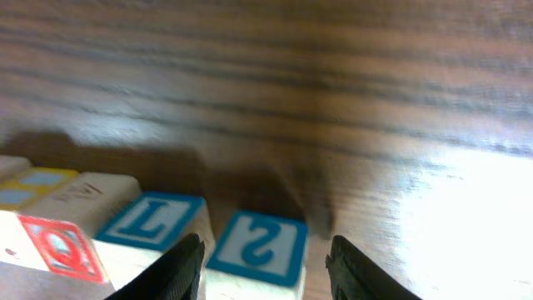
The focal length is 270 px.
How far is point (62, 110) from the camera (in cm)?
11.0
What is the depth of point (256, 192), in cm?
10.2
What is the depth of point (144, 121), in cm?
10.2
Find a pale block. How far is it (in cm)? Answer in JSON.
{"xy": [256, 269], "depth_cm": 8.4}
